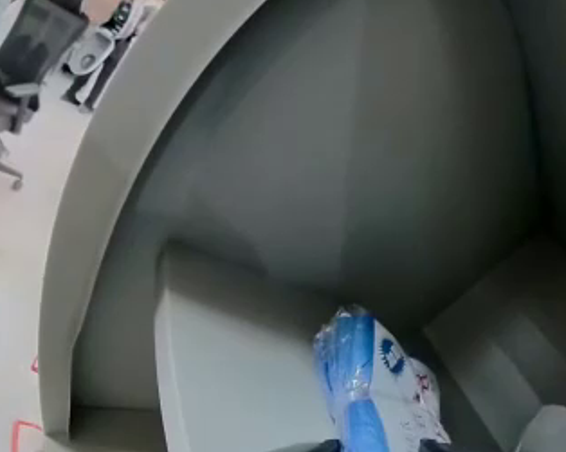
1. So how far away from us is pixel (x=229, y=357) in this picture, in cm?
It's roughly 12.0 centimetres from the lens.
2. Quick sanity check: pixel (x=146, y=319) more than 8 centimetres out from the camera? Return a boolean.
True
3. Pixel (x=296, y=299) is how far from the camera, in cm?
20.6 centimetres.
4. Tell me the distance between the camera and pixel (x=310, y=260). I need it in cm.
Approximately 20.1 centimetres.
